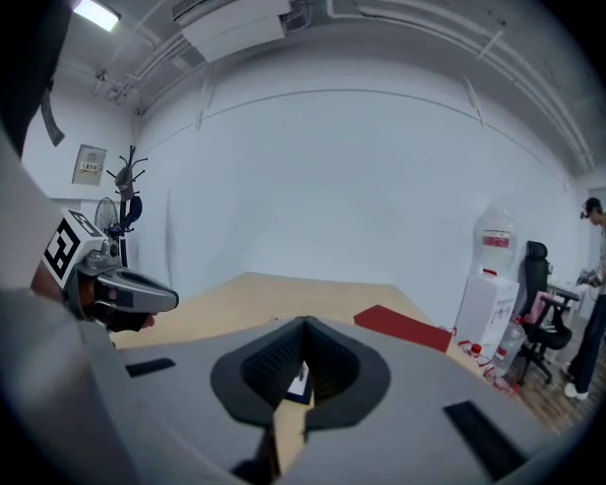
> If you measured from the camera, would pixel [306, 151] or pixel [200, 151] be closer?
pixel [306, 151]
> Can you tell how far pixel [282, 290] is from the camera? Round it.
0.74 m
> How far does the camera sit from pixel [405, 311]? Round it.
0.51 m
> I want to know how far pixel [353, 264] is from the camera. Round it.
0.88 m
> Straight-line distance, pixel [200, 151] to pixel [290, 275]? Round it.
1.39 m
> How far would I have to move to get from pixel [308, 251] to pixel [353, 264] in a straight line? Round it.
0.29 m
> how far away is pixel [308, 251] from the camera in this shot
Round it.
0.94 m
